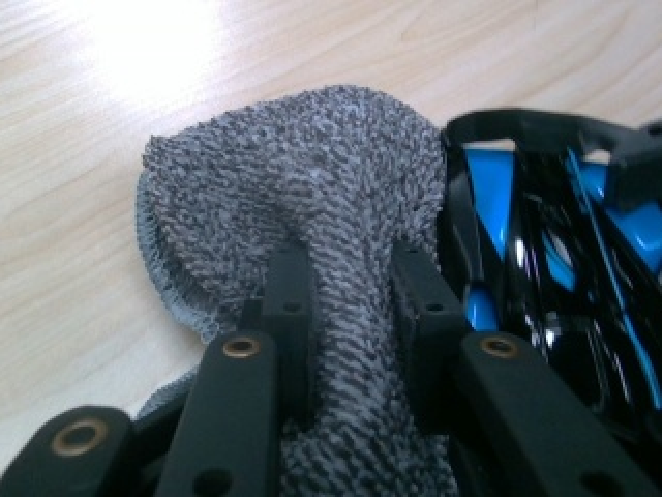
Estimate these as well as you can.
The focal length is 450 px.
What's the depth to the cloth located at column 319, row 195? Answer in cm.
I'd estimate 8.6 cm.
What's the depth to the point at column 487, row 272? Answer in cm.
I'd estimate 10.8 cm.
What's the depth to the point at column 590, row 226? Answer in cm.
I'd estimate 11.5 cm.
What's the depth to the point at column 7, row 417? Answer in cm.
I'd estimate 10.1 cm.
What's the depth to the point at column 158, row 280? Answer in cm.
I'd estimate 10.7 cm.
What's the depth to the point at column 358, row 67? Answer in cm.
I'd estimate 17.6 cm.
